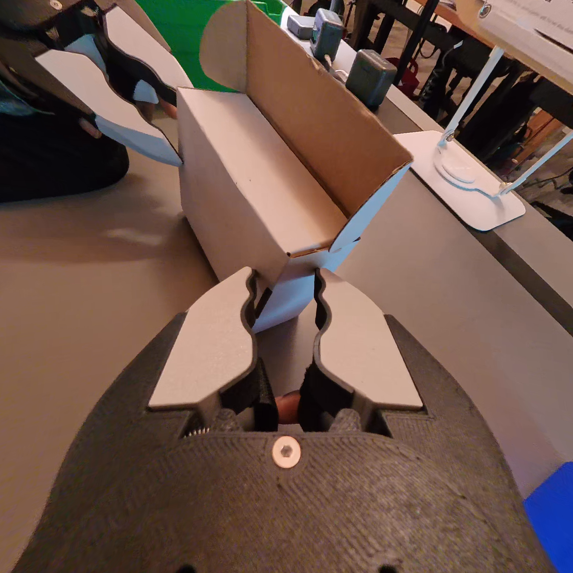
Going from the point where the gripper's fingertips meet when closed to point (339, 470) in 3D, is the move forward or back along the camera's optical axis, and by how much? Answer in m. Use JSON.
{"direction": "back", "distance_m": 0.097}

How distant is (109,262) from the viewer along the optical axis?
209 millimetres

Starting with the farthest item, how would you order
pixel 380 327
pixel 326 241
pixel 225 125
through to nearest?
1. pixel 225 125
2. pixel 326 241
3. pixel 380 327

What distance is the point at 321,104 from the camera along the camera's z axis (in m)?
0.124

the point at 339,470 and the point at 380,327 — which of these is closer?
the point at 339,470

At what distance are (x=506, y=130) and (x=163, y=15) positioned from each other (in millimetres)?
1968

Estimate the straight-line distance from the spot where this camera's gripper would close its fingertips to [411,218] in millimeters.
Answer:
267

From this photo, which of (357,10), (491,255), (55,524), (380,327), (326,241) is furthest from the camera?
(357,10)

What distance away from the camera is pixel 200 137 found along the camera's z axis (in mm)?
154

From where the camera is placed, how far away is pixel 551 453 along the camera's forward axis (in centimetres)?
21.3

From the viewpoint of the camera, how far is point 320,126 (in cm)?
13.0

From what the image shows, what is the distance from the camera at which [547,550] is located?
0.139 m

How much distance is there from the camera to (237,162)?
0.142 meters

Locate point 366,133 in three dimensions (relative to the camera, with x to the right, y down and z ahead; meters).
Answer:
(0.036, -0.069, 0.109)

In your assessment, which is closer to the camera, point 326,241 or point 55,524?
point 55,524

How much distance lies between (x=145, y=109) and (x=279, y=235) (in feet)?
0.724

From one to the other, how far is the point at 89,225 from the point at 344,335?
0.834 feet

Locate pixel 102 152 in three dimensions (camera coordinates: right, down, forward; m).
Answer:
(-0.184, -0.134, 0.241)

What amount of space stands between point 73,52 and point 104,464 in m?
0.266

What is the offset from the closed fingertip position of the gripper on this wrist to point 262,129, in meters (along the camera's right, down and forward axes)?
(-0.016, -0.099, 0.020)

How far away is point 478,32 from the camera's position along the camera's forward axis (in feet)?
1.020

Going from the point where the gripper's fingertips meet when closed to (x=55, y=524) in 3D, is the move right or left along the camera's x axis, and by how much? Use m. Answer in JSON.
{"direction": "left", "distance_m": 0.041}

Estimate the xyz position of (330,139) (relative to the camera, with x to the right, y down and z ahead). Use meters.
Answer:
(0.023, -0.079, 0.128)

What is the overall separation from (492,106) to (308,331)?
2.078 meters

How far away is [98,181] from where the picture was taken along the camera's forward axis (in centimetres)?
23.6

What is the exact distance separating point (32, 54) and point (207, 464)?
9.74 inches

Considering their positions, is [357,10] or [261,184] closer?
[261,184]
